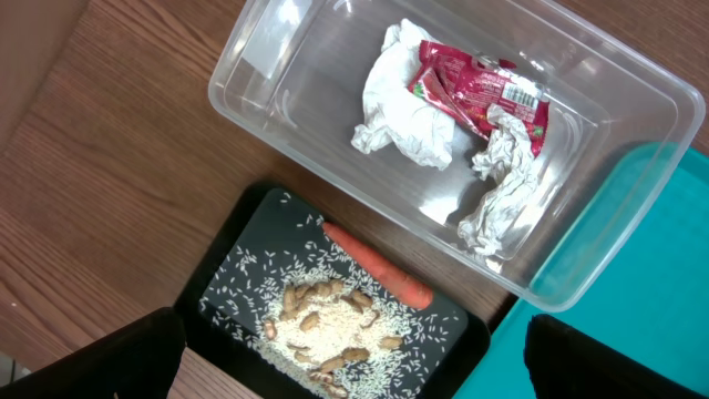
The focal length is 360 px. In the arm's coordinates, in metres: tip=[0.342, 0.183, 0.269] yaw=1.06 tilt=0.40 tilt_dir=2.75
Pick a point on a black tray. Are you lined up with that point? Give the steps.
Black tray: pixel (271, 225)
Where the gripper would land: (368, 219)
Error right in the picture ~ -0.100 m
Error up in the picture ~ -0.008 m
Picture right, in the arm's axes = (cos(yaw), sin(yaw)) = (cos(1.06), sin(1.06)) = (0.489, 0.872)
Picture up, in the arm's axes = (-sin(yaw), cos(yaw)) = (-0.872, 0.489)
Move = error right * picture right + error up * picture up = -0.100 * (0.489, 0.872) + (-0.008) * (-0.872, 0.489) = (-0.042, -0.091) m
New position = tip + move = (0.342, 0.183) + (-0.042, -0.091) = (0.300, 0.092) m
Length of the move = sqrt((-0.042)**2 + (-0.091)**2) = 0.100 m
Lined up (within 0.02 m)? 0.100 >= 0.02, so no
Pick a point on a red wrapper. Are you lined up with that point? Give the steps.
Red wrapper: pixel (461, 83)
Where the gripper would land: (368, 219)
Error right in the picture ~ 0.080 m
Error up in the picture ~ 0.123 m
Picture right, in the arm's axes = (cos(yaw), sin(yaw)) = (cos(1.06), sin(1.06)) = (0.489, 0.872)
Picture up, in the arm's axes = (-sin(yaw), cos(yaw)) = (-0.872, 0.489)
Move = error right * picture right + error up * picture up = 0.080 * (0.489, 0.872) + 0.123 * (-0.872, 0.489) = (-0.068, 0.130) m
New position = tip + move = (0.342, 0.183) + (-0.068, 0.130) = (0.274, 0.313) m
Length of the move = sqrt((-0.068)**2 + 0.130**2) = 0.147 m
Lined up (within 0.02 m)? 0.147 >= 0.02, so no
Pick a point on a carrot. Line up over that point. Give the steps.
Carrot: pixel (407, 288)
Where the gripper would land: (368, 219)
Error right in the picture ~ 0.038 m
Error up in the picture ~ -0.064 m
Picture right, in the arm's axes = (cos(yaw), sin(yaw)) = (cos(1.06), sin(1.06)) = (0.489, 0.872)
Picture up, in the arm's axes = (-sin(yaw), cos(yaw)) = (-0.872, 0.489)
Move = error right * picture right + error up * picture up = 0.038 * (0.489, 0.872) + (-0.064) * (-0.872, 0.489) = (0.074, 0.002) m
New position = tip + move = (0.342, 0.183) + (0.074, 0.002) = (0.416, 0.185) m
Length of the move = sqrt(0.074**2 + 0.002**2) = 0.074 m
Lined up already (within 0.02 m)? 0.074 >= 0.02, so no
